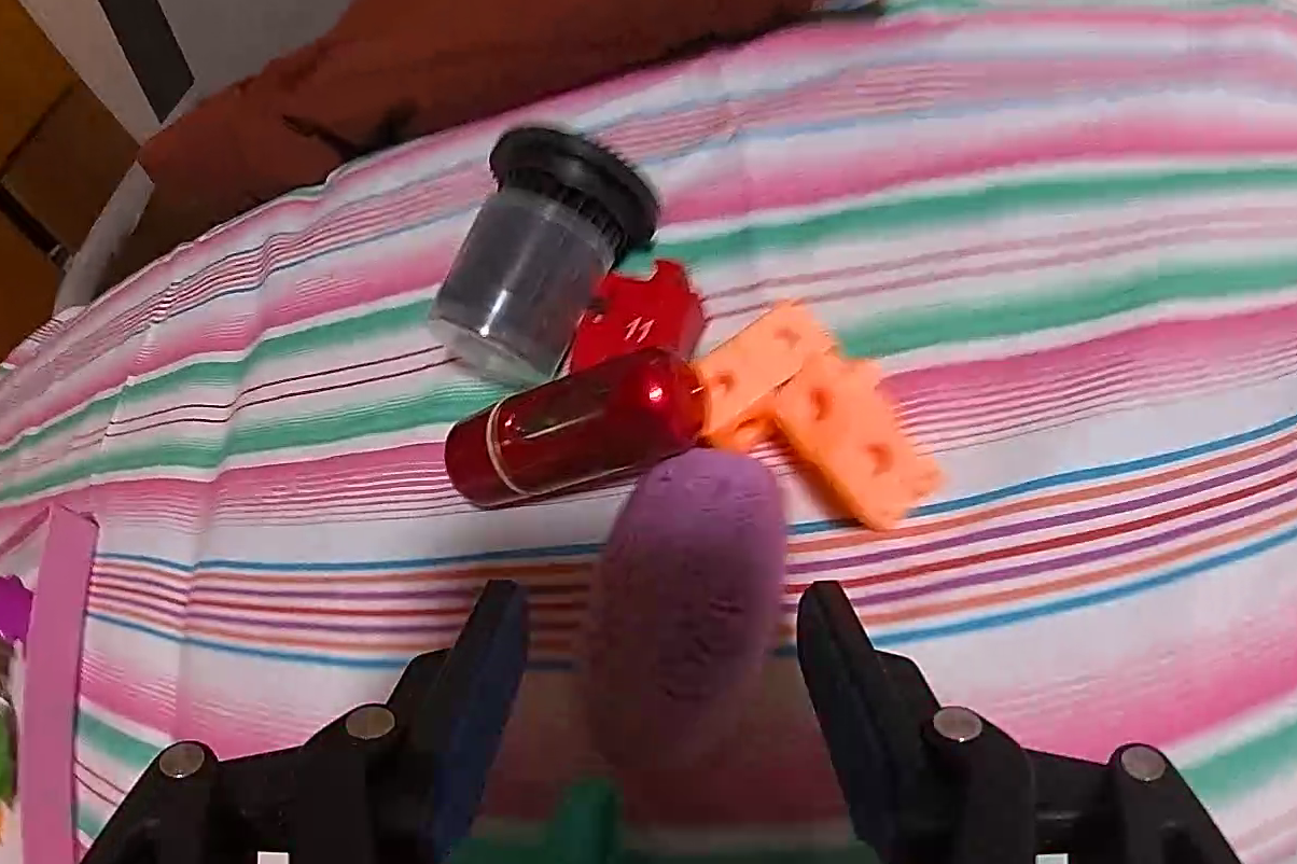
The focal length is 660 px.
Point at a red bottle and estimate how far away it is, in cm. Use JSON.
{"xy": [630, 412], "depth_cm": 14.3}
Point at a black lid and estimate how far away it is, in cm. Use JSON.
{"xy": [570, 169], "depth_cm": 17.4}
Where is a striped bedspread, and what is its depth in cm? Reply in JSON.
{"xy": [1181, 251], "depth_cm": 15.6}
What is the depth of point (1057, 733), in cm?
11.3
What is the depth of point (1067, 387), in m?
0.151
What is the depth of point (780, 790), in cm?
12.5
